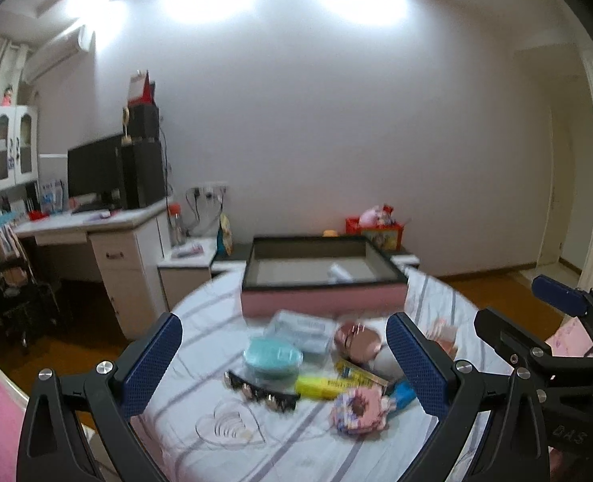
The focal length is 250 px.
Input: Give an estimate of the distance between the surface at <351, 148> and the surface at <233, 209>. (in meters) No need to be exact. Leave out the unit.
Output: 0.8
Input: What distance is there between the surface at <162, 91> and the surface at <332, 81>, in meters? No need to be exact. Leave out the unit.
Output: 1.1
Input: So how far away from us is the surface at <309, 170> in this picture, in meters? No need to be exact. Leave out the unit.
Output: 1.5
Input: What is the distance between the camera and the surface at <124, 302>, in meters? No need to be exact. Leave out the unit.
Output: 1.0
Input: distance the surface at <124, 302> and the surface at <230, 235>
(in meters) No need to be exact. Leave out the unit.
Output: 0.7
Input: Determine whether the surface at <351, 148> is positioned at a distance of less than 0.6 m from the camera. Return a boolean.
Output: false
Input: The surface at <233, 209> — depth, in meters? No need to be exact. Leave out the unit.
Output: 1.5
